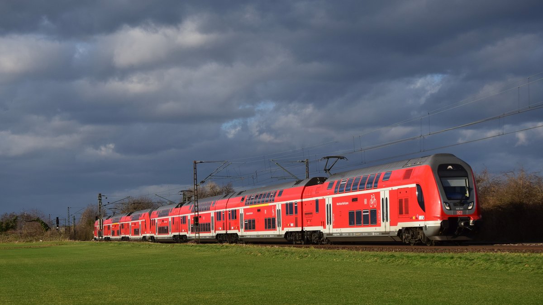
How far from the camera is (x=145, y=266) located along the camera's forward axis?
32125 mm

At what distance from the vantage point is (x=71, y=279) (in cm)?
2522

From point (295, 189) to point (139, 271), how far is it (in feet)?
70.3

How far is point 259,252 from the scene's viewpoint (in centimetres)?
3722

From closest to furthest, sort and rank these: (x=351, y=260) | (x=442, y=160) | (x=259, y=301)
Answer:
(x=259, y=301) → (x=351, y=260) → (x=442, y=160)

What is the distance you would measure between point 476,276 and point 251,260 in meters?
15.1

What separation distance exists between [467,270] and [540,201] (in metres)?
25.9

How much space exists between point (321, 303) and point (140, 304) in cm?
517

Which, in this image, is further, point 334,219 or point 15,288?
point 334,219

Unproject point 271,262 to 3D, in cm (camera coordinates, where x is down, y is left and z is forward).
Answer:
(587, -1, 3031)

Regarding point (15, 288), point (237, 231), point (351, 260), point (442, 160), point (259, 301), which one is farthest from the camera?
point (237, 231)

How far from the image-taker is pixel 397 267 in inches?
955

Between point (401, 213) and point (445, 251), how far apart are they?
6068mm

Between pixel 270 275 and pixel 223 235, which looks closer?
pixel 270 275

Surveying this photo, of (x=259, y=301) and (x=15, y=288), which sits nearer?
(x=259, y=301)

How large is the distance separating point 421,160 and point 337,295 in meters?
19.1

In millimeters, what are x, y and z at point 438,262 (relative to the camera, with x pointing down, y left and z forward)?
(4670, -7101, 24219)

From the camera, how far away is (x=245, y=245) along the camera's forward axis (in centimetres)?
4762

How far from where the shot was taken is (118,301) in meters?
17.1

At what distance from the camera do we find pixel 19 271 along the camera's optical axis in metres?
32.3

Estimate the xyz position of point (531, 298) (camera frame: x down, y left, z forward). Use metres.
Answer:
(3.79, -6.72, 14.75)

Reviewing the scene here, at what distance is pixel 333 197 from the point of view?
41.6 meters

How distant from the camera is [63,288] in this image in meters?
21.4
